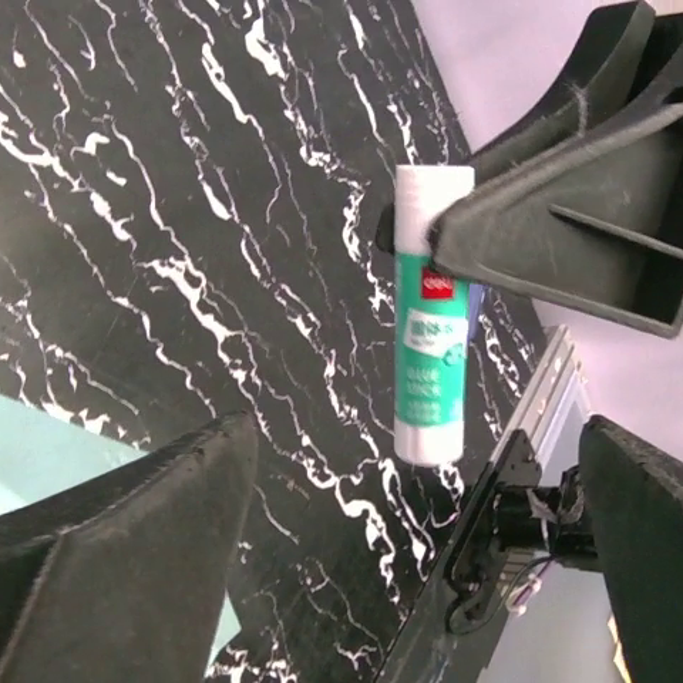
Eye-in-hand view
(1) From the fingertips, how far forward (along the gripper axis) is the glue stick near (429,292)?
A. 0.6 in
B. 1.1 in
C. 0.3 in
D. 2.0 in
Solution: B
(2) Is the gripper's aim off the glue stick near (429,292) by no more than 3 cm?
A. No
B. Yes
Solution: B
